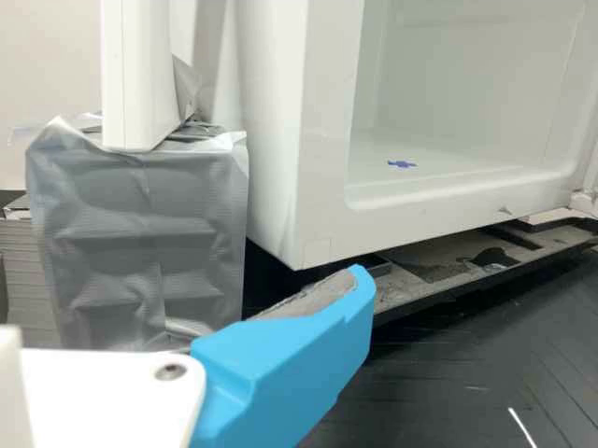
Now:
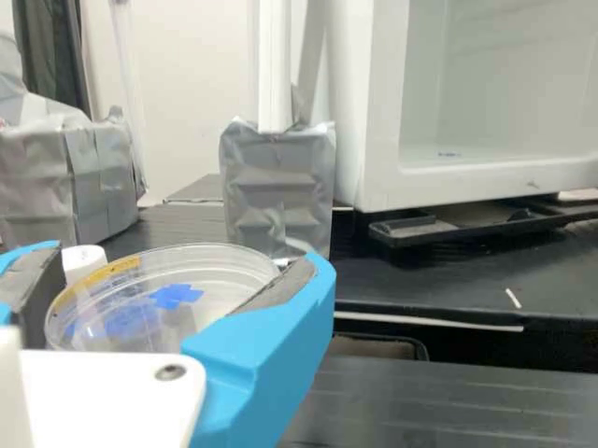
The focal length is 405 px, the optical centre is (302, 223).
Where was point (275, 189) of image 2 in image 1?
[143, 244]
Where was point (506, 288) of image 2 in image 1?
[510, 408]
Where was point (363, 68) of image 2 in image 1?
[293, 41]
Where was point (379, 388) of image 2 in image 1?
out of view
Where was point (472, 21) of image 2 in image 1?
out of view
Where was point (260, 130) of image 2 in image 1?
[106, 144]
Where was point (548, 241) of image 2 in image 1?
[527, 288]
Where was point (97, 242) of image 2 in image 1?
out of view
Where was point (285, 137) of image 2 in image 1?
[156, 158]
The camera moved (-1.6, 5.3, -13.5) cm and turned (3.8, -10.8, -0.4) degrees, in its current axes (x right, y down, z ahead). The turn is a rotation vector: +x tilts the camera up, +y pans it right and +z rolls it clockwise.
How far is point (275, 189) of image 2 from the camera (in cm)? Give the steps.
In image 1: (143, 244)
Lens distortion: small
Corrected for the turn = (143, 244) rotated by (-3.8, 10.8, 0.4) degrees = (225, 268)
Disparity in y = 268 − 189 = 79 px
Pixels from centre = 268 − 223 = 45 px
Depth = (focal length × move down − pixels from centre × move ahead) ÷ disparity = (405 × 5.3 − 45 × (-13.5)) ÷ 79 = (2146.5 − (-607.5)) ÷ 79 = 2754 ÷ 79 = 34.9 cm
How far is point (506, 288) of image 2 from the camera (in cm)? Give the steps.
In image 1: (510, 408)
Lens distortion: small
Corrected for the turn = (510, 408) rotated by (-3.8, 10.8, 0.4) degrees = (627, 471)
Disparity in y = 471 − 288 = 183 px
Pixels from centre = 471 − 223 = 248 px
Depth = (focal length × move down − pixels from centre × move ahead) ÷ disparity = (405 × 5.3 − 248 × (-13.5)) ÷ 183 = (2146.5 − (-3348)) ÷ 183 = 5494.5 ÷ 183 = 30.0 cm
